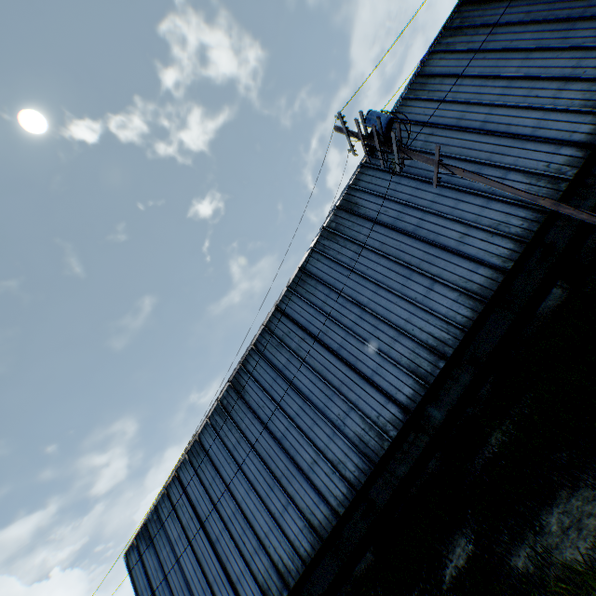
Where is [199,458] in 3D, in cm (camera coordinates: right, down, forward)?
(-627, 1026, 1903)

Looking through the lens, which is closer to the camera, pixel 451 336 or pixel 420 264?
pixel 451 336

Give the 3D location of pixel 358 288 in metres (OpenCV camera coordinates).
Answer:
(3.25, -0.52, 15.89)

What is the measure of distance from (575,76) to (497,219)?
22.0 ft

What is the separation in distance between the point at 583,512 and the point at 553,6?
2082 cm

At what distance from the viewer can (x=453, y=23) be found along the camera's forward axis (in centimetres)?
1680

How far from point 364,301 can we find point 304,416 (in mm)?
6883

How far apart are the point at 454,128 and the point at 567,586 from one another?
1727 centimetres

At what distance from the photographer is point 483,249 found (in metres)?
13.1

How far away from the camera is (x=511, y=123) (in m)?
13.7

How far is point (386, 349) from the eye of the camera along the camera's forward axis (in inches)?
562

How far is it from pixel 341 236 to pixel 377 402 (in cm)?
925

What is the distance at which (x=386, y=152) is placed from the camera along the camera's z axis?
1012 centimetres

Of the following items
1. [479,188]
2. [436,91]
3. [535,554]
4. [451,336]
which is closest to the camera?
[535,554]

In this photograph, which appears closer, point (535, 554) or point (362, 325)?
point (535, 554)

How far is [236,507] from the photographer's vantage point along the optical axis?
16.7 meters

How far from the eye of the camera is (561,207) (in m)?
7.81

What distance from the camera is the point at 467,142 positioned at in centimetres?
1465

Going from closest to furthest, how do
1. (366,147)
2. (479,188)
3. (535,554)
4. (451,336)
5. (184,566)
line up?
(535,554) → (366,147) → (451,336) → (479,188) → (184,566)

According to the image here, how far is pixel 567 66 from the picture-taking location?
1305cm

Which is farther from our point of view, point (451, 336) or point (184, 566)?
point (184, 566)

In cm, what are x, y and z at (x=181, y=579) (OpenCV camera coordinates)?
(-686, 1653, 1748)

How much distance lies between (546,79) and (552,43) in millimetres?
1912
